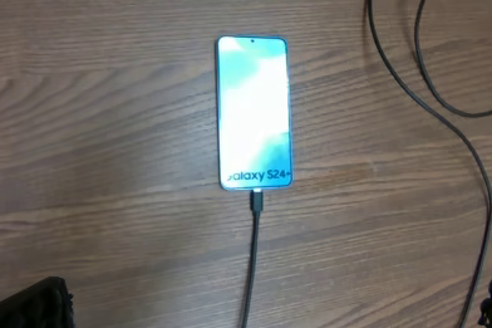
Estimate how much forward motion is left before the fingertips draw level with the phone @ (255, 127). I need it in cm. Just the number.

32.1

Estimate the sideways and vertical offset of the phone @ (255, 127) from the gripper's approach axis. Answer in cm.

left by 1.3, then down by 8.8

